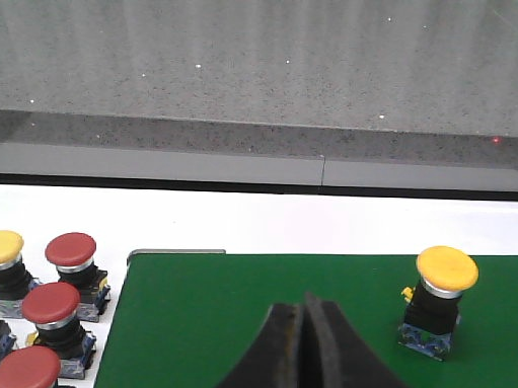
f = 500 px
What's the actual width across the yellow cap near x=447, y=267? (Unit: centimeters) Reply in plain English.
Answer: Approximately 3.8 cm.
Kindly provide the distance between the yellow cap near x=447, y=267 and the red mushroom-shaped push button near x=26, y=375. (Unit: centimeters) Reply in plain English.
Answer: Somewhere around 27.2 cm.
